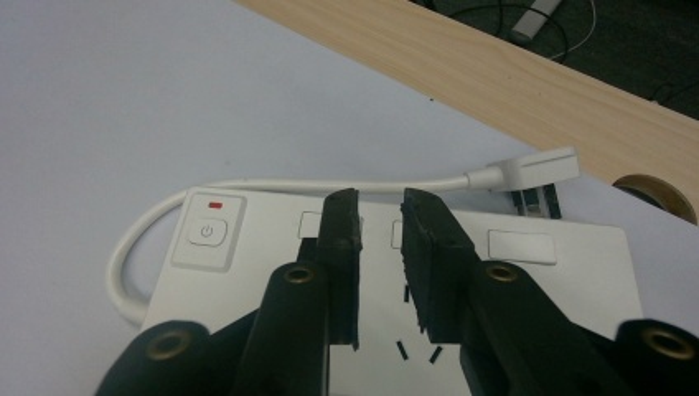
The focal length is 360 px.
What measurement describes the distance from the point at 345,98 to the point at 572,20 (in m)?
1.34

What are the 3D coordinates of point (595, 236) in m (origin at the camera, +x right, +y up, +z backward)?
(0.113, -0.017, -0.162)

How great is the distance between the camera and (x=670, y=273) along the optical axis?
0.578 ft

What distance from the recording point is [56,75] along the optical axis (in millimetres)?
257

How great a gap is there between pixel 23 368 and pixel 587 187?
12.00 inches

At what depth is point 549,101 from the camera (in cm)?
25.3

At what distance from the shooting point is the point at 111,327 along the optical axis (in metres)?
0.18

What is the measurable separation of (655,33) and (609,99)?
1297 mm

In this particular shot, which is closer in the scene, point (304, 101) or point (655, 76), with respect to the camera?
point (304, 101)

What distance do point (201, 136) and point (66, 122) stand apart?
0.10 m

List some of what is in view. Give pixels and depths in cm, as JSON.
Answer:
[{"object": "rectangular socket cover", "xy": [518, 246], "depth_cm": 16.1}]

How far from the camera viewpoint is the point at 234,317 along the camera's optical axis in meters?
0.15

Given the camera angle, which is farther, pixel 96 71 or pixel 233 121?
pixel 96 71

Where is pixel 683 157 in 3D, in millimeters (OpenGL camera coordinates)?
(217, 27, -229)

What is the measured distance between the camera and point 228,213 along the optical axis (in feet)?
0.57

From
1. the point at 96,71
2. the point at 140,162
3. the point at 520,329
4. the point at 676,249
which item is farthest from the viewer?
the point at 96,71

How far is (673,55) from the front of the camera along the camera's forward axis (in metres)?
1.11

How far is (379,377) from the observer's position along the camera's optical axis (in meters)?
0.14
